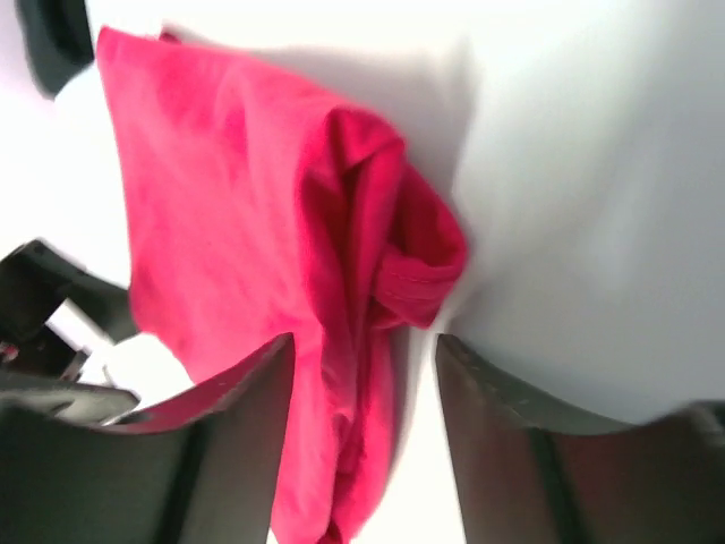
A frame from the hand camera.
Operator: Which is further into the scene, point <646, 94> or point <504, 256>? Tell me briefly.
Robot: Point <504, 256>.
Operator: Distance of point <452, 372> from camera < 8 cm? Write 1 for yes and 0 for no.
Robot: 0
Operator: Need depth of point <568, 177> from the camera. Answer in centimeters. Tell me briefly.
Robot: Depth: 12.9 cm.
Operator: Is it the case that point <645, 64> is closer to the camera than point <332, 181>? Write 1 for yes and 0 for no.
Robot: 1
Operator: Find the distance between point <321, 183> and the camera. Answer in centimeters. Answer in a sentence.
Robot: Point <321, 183> sits about 14.6 cm away.
